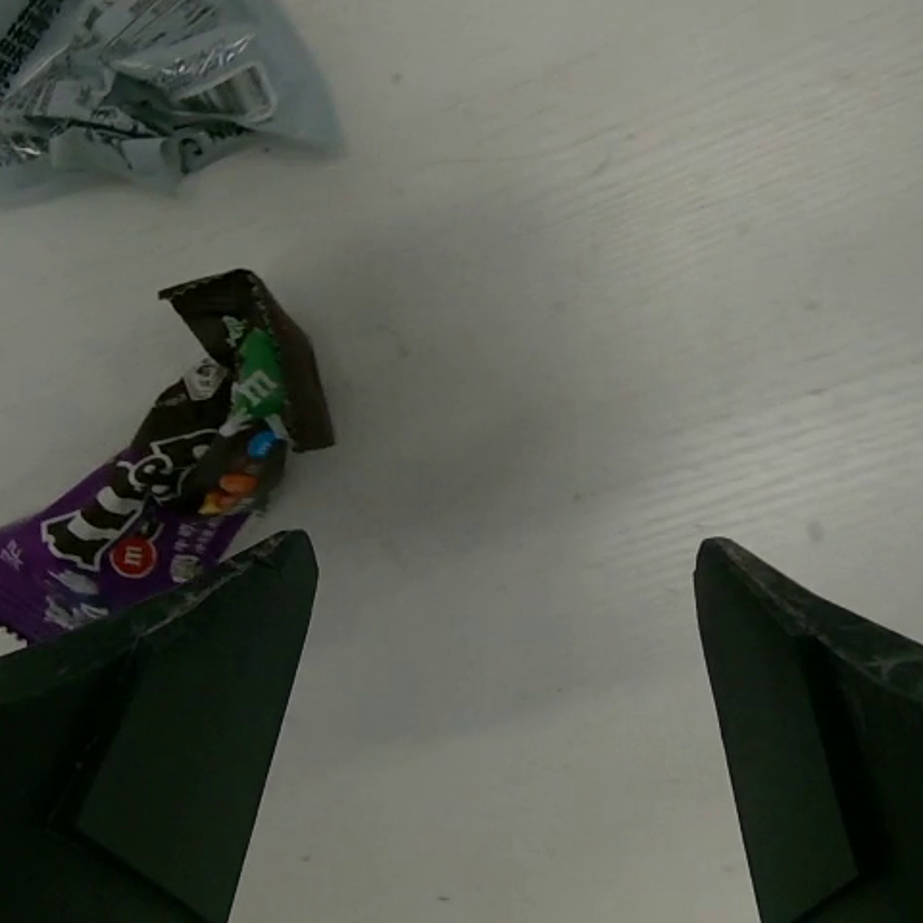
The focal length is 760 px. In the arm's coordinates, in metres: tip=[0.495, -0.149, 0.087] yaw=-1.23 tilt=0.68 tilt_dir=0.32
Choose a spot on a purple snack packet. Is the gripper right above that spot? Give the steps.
Purple snack packet: pixel (154, 518)
Going straight down, the gripper lands at: (506, 482)
Error right in the image ≈ -0.090 m
Error up in the image ≈ -0.004 m
Image right, in the arm's axes = (cos(yaw), sin(yaw)) = (cos(-1.23), sin(-1.23)) = (0.334, -0.942)
Image up, in the arm's axes = (-sin(yaw), cos(yaw)) = (0.942, 0.334)
Move = error right × image right + error up × image up = -0.090 × (0.334, -0.942) + (-0.004) × (0.942, 0.334) = (-0.034, 0.083) m
Target = tip + move = (0.495, -0.149) + (-0.034, 0.083) = (0.461, -0.066) m
Distance to move = √((-0.034)² + 0.083²) = 0.090 m
Lined up (within 0.02 m)? 0.090 ≥ 0.02, so no
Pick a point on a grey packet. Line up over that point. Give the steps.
Grey packet: pixel (139, 91)
Going straight down, the gripper lands at: (506, 482)
Error right in the image ≈ -0.079 m
Error up in the image ≈ 0.095 m
Image right, in the arm's axes = (cos(yaw), sin(yaw)) = (cos(-1.23), sin(-1.23)) = (0.334, -0.942)
Image up, in the arm's axes = (-sin(yaw), cos(yaw)) = (0.942, 0.334)
Move = error right × image right + error up × image up = -0.079 × (0.334, -0.942) + 0.095 × (0.942, 0.334) = (0.063, 0.106) m
Target = tip + move = (0.495, -0.149) + (0.063, 0.106) = (0.558, -0.043) m
Distance to move = √(0.063² + 0.106²) = 0.123 m
Lined up before the move (within 0.02 m)? 0.123 ≥ 0.02, so no
